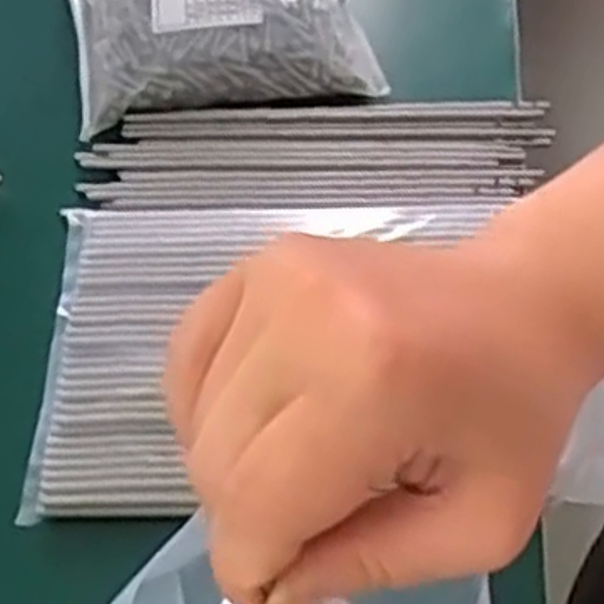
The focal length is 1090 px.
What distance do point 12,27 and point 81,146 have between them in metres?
0.123

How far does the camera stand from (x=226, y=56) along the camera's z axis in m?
0.659

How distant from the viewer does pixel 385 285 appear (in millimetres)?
244

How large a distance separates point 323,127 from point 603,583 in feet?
1.001

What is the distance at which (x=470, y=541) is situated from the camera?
9.65 inches

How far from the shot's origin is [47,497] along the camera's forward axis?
55.4 centimetres

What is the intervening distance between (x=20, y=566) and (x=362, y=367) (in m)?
0.385

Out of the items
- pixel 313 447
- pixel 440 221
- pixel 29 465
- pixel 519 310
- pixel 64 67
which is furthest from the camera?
pixel 64 67

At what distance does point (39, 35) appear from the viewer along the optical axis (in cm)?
70.7

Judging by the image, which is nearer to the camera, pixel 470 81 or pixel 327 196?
pixel 327 196

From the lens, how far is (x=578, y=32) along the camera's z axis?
164.9cm

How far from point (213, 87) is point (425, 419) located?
18.38 inches

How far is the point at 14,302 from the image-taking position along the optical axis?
2.000ft

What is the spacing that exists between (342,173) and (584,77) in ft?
3.715

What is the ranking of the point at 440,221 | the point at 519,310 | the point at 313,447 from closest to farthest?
1. the point at 313,447
2. the point at 519,310
3. the point at 440,221

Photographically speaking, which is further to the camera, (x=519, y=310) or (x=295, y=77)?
(x=295, y=77)

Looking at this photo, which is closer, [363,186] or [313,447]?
[313,447]

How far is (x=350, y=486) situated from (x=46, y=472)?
363mm

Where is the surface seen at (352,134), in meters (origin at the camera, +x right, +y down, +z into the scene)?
(0.030, -0.101, 0.654)

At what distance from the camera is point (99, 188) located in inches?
25.38

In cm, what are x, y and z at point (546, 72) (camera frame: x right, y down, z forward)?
(37.7, -35.4, 166.9)

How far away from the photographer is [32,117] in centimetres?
67.6

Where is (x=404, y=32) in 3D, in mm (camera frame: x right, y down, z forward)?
(68, -180, 719)
